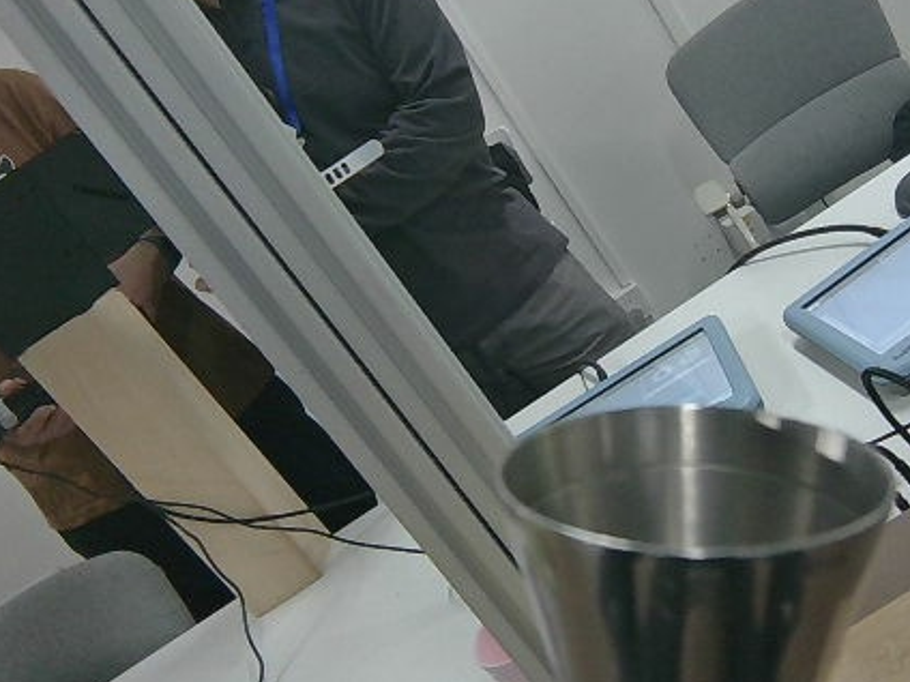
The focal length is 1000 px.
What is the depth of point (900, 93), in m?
2.005
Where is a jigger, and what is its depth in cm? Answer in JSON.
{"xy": [694, 659], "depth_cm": 14.9}
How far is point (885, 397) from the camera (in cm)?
81.7
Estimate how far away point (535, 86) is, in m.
2.336
